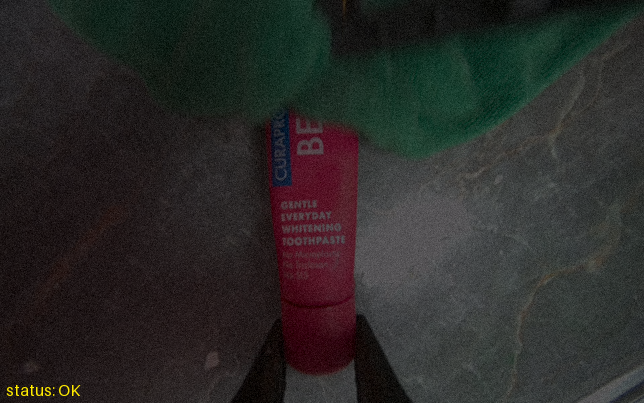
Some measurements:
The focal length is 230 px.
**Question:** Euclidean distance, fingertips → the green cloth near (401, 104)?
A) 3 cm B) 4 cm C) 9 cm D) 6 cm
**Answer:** C

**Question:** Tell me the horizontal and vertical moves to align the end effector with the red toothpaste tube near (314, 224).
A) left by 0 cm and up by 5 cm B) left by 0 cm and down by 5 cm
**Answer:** A

